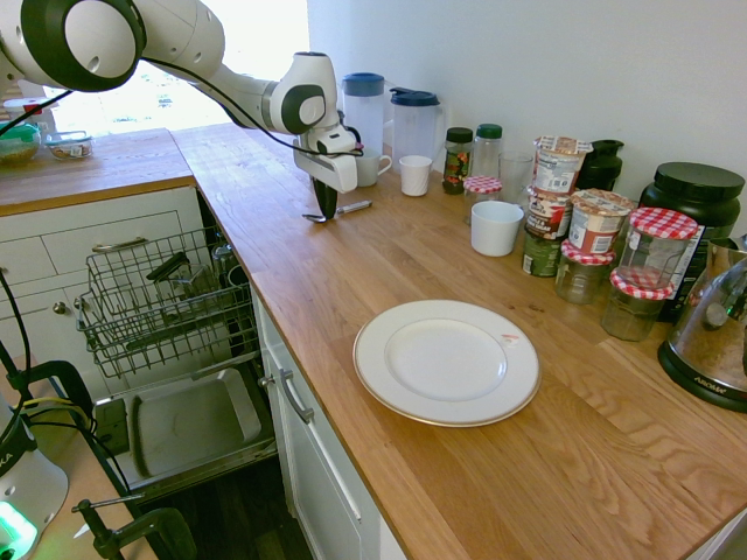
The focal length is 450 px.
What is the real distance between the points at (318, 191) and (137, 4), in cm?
54.5
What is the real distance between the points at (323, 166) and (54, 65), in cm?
54.7
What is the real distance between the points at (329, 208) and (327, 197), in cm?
2.5
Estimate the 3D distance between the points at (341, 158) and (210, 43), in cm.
33.7
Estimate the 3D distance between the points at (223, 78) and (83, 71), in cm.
36.7
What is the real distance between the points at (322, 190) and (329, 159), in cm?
14.0
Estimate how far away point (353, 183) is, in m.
0.91
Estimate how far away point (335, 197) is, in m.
0.99
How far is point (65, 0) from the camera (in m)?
0.41
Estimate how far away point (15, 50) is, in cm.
43.6
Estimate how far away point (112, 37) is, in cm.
43.7
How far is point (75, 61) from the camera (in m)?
0.42
